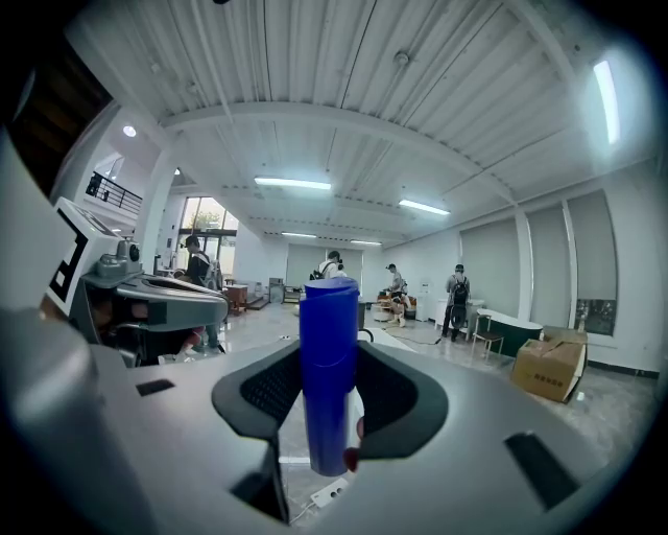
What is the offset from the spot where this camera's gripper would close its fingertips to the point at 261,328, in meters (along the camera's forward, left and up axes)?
(3.054, 1.614, -1.393)

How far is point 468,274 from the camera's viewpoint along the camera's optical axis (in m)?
3.30

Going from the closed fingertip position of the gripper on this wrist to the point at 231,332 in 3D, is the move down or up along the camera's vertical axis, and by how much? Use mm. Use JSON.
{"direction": "down", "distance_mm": 1318}

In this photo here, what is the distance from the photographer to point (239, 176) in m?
2.51

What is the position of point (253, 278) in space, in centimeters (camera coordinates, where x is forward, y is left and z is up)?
(611.2, 339.5, -62.2)

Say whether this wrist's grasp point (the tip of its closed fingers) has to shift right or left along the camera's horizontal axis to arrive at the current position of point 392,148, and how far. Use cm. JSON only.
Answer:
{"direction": "right", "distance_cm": 81.4}

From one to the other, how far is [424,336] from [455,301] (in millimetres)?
1073

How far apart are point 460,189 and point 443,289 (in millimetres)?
2832

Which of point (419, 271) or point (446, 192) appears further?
point (419, 271)

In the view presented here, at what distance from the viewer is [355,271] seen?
6113 mm

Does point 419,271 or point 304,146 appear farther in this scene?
point 419,271

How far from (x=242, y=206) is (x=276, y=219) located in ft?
4.05

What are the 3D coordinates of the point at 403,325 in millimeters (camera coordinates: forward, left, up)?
(3981, -1911, -1716)

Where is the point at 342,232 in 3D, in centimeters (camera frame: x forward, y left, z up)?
(537.2, -29.3, 108.0)

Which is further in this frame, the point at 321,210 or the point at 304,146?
the point at 321,210

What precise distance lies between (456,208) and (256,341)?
512.6 cm

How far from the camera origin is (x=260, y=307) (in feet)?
16.11

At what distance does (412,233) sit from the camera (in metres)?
5.28

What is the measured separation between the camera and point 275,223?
5058 mm

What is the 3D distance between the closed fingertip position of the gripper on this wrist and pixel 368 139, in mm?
2351

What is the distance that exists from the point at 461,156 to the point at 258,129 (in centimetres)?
277.3

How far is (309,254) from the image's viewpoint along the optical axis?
20.558ft

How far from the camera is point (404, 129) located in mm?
1418

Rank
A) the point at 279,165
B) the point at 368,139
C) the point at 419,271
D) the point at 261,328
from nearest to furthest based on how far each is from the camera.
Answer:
the point at 368,139 < the point at 279,165 < the point at 261,328 < the point at 419,271

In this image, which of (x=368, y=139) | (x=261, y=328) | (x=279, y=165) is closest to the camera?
(x=368, y=139)

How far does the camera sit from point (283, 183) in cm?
229.2

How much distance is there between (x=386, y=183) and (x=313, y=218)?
2.64 meters
